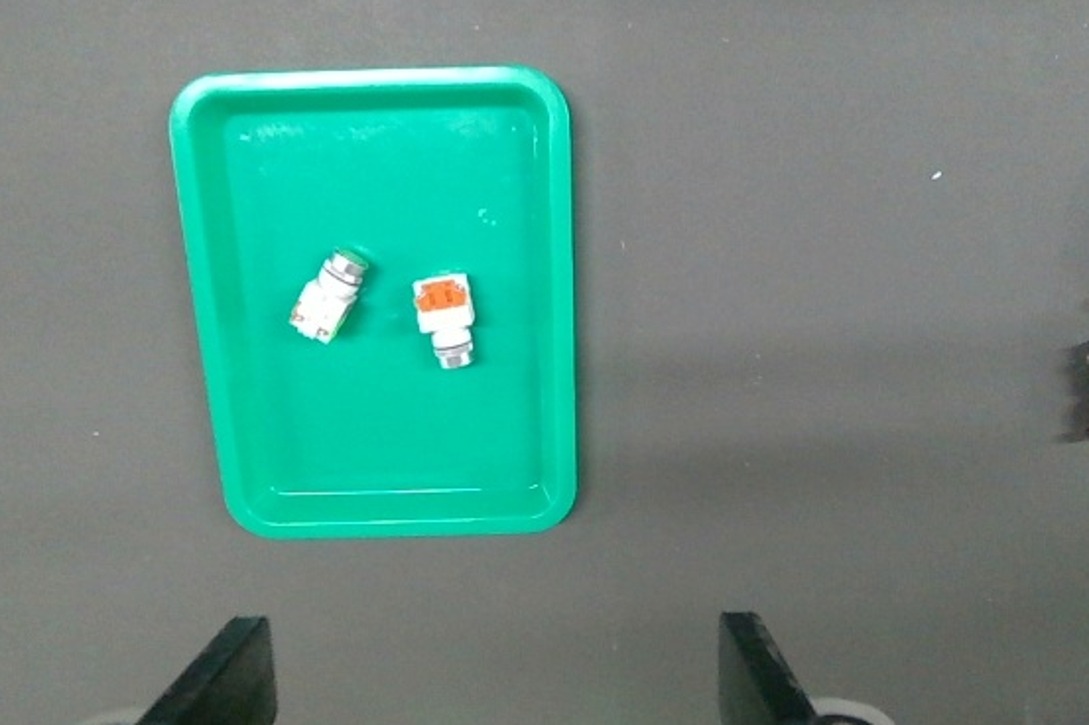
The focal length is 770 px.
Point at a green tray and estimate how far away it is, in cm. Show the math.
Location: (430, 172)
Edges: (369, 72), (381, 536)
Span in pixels = √((381 - 369)² + (536 - 72)²) = 464 px
True span ≈ 33.3 cm
Distance from the camera = focal length · true span / span in pixels = 770 · 33.3 / 464 = 55.3 cm
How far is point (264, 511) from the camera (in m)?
0.581
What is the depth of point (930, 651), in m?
0.644
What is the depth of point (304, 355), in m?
0.568
